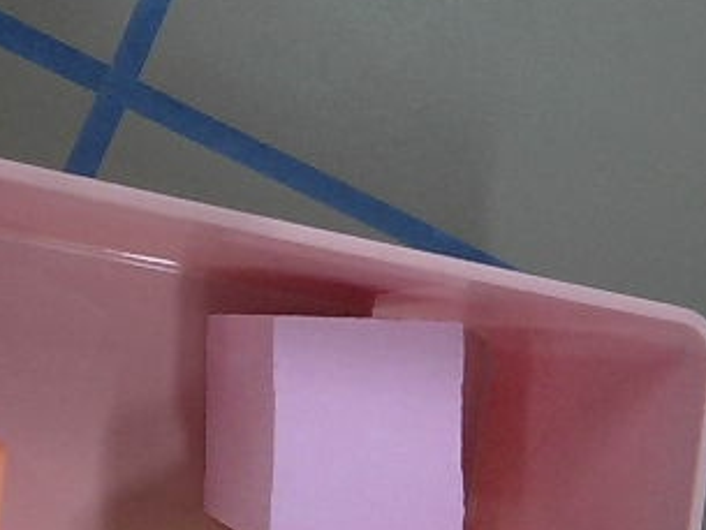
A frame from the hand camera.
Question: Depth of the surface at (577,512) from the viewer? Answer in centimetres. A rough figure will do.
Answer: 34 centimetres

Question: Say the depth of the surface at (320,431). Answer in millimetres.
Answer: 298 millimetres

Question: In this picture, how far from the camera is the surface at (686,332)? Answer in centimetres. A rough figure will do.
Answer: 31 centimetres

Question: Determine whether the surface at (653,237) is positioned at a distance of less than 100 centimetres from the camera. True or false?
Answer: true

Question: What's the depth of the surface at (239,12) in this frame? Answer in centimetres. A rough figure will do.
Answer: 36 centimetres

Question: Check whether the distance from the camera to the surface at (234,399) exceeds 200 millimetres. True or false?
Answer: true

